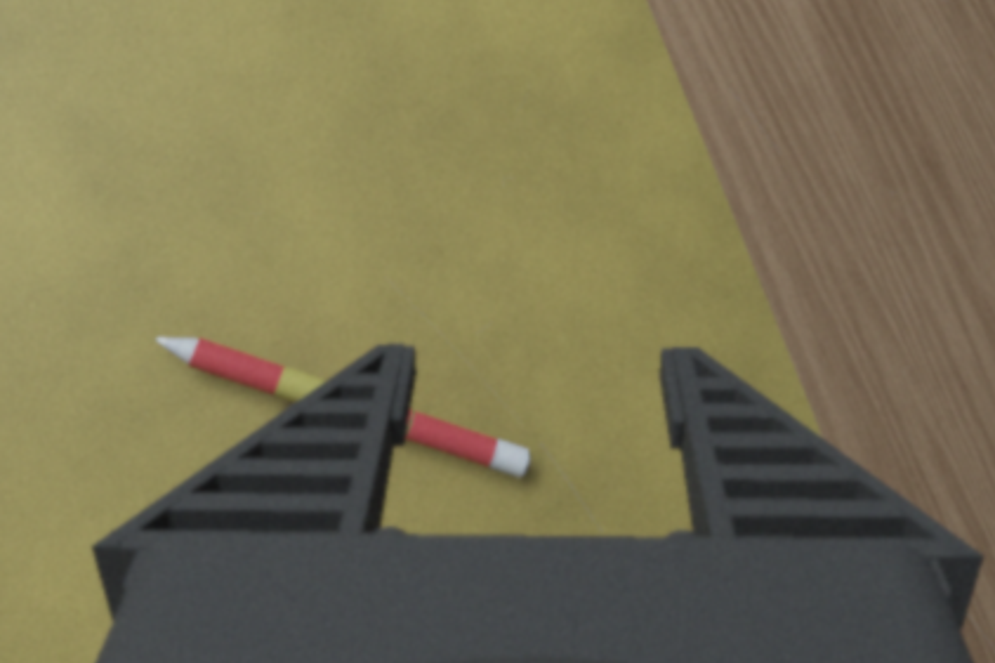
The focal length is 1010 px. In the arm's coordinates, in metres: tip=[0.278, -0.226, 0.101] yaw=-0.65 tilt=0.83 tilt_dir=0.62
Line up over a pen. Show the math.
Pen: at (298, 383)
Where the gripper would land if lowered straight down: (415, 407)
Gap right in the picture ≈ -0.031 m
Gap up in the picture ≈ 0.004 m
Picture right, in the arm's axes = (cos(yaw), sin(yaw)) = (cos(-0.65), sin(-0.65)) = (0.796, -0.605)
Picture up, in the arm's axes = (-sin(yaw), cos(yaw)) = (0.605, 0.796)
Move = gap right × picture right + gap up × picture up = -0.031 × (0.796, -0.605) + 0.004 × (0.605, 0.796) = (-0.022, 0.022) m
Target = tip + move = (0.278, -0.226) + (-0.022, 0.022) = (0.256, -0.204) m
Distance to move = √((-0.022)² + 0.022²) = 0.031 m
Already lined up (within 0.02 m)? 0.031 ≥ 0.02, so no
